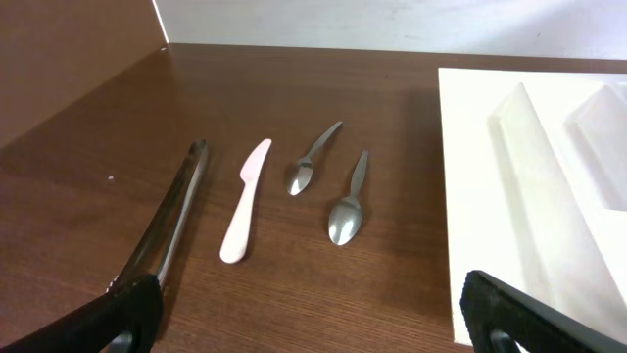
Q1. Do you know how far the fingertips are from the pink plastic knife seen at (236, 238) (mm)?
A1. 194 mm

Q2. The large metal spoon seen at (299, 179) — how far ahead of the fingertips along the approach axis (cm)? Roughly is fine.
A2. 22 cm

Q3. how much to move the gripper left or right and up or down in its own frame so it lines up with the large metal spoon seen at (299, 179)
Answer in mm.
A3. 15 mm left, 71 mm down

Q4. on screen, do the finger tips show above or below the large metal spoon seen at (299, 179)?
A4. below

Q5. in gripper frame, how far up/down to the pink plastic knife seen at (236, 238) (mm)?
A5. 97 mm down

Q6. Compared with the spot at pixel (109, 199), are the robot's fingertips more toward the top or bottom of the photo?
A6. bottom

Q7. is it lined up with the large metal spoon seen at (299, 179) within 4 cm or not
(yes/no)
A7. no

